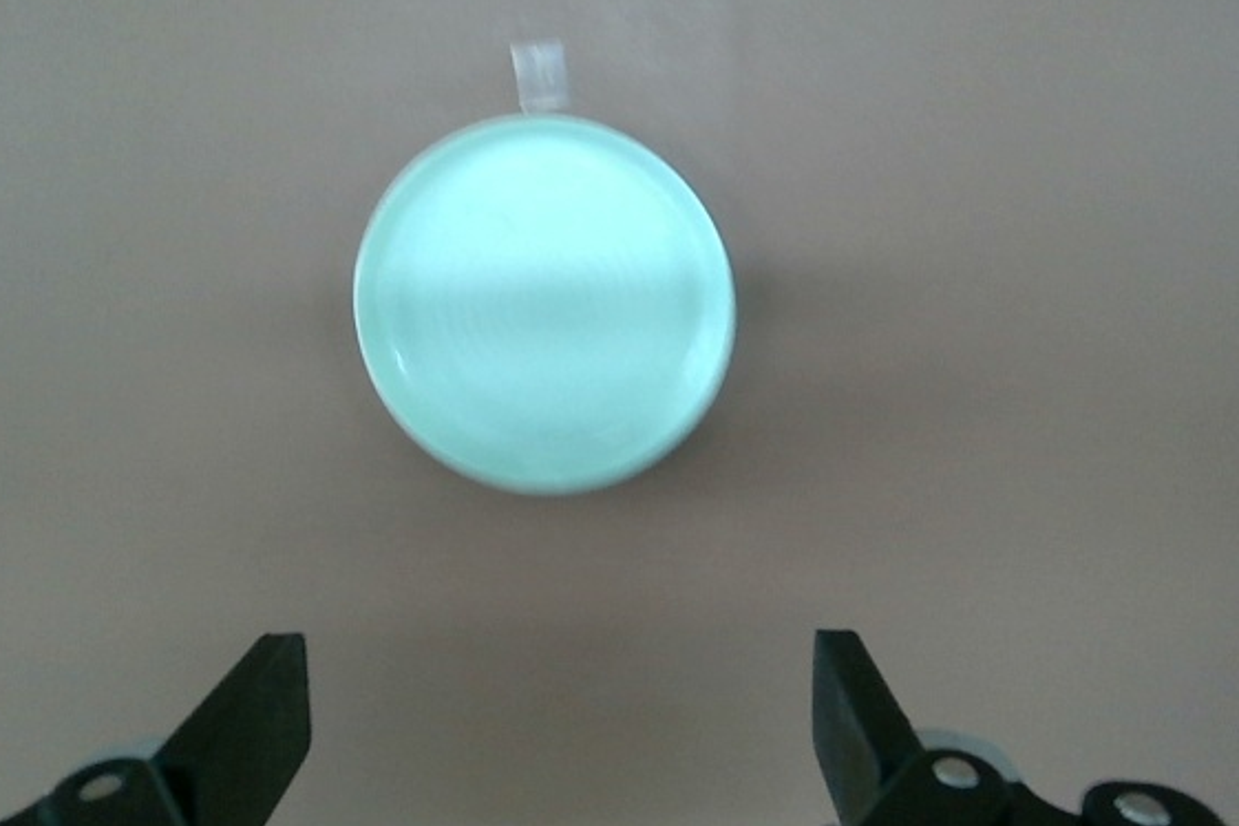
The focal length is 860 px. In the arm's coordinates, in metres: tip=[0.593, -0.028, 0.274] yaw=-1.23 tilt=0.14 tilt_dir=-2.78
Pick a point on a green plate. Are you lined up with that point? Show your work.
Green plate: at (546, 294)
Going straight down, the gripper lands at: (591, 325)
Gap right in the image ≈ -0.022 m
Gap up in the image ≈ 0.016 m
Image right, in the arm's axes = (cos(yaw), sin(yaw)) = (cos(-1.23), sin(-1.23)) = (0.334, -0.942)
Image up, in the arm's axes = (-sin(yaw), cos(yaw)) = (0.942, 0.334)
Move = gap right × image right + gap up × image up = -0.022 × (0.334, -0.942) + 0.016 × (0.942, 0.334) = (0.008, 0.026) m
Goal = tip + move = (0.593, -0.028) + (0.008, 0.026) = (0.601, -0.002) m
Distance to move = √(0.008² + 0.026²) = 0.027 m
Lined up (within 0.02 m)? 0.027 ≥ 0.02, so no
